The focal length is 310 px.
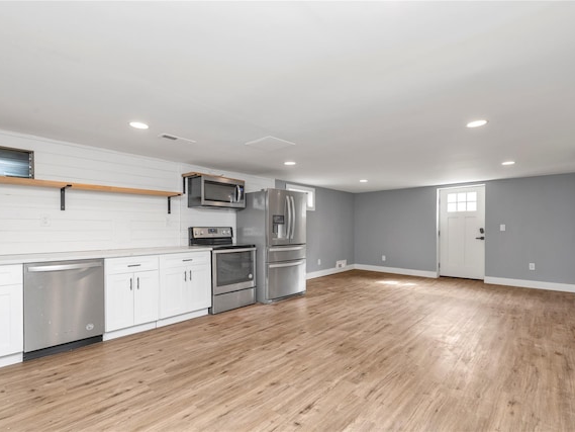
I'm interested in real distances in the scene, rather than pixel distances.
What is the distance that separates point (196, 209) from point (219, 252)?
86cm

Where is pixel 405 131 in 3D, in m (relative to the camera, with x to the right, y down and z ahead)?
(1.20, -0.86, 3.12)

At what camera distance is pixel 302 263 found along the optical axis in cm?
542

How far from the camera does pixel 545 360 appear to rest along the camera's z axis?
107 inches

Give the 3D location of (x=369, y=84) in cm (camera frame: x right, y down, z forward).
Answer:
(57, -91, 212)

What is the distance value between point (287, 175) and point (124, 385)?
4.16 meters

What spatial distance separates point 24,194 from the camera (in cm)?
333

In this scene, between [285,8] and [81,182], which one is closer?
[285,8]

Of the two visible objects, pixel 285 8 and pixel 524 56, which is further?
pixel 524 56

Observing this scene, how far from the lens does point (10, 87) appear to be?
2229 mm

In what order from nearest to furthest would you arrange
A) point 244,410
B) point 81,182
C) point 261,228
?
point 244,410 → point 81,182 → point 261,228

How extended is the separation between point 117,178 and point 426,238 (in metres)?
6.28

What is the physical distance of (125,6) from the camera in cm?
141

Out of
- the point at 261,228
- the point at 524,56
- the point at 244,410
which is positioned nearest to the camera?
the point at 524,56

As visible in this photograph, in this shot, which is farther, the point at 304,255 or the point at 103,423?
the point at 304,255

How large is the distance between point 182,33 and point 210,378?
2.39m

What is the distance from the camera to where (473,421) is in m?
1.88

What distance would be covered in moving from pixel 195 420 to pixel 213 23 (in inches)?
89.0

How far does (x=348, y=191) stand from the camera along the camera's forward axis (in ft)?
26.7

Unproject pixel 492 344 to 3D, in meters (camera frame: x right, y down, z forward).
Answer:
(2.09, 1.30, 3.10)

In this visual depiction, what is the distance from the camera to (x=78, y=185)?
3.50 metres

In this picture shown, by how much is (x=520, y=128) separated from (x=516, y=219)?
3.75 meters

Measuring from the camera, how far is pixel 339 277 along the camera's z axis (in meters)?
7.16
